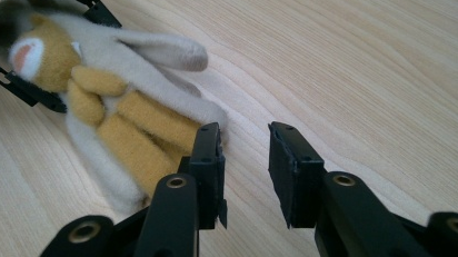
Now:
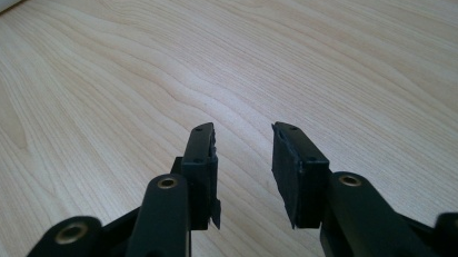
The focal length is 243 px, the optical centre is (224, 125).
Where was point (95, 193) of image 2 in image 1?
hidden
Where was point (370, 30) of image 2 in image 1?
[374, 13]
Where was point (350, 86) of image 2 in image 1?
[354, 60]
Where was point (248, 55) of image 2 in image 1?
[262, 25]
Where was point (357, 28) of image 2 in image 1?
[362, 10]
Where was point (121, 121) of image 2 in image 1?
hidden
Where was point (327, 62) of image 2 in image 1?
[334, 38]
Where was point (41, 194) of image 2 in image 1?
[60, 136]
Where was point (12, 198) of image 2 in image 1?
[31, 139]
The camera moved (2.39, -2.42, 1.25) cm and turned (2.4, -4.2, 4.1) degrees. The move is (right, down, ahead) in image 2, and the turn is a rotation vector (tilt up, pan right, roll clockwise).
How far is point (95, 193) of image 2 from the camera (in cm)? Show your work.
In image 1: hidden, so can't triangulate
Depth ≈ 16.2 cm
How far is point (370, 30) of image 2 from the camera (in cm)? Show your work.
In image 1: (374, 13)
Lens distortion: small
With the camera's turn undone = (374, 13) rotated by (-2.4, 4.2, -4.1) degrees = (388, 9)
Disparity in y = 9 − 30 = -21 px
Pixels from centre = 9 − 125 = -116 px
Depth = (focal length × move down − pixels from centre × move ahead) / disparity = (243 × (-2.42) − (-116) × 1.25) / (-21) = (-588.06 − (-145)) / (-21) = -443.06 / (-21) = 21.1 cm
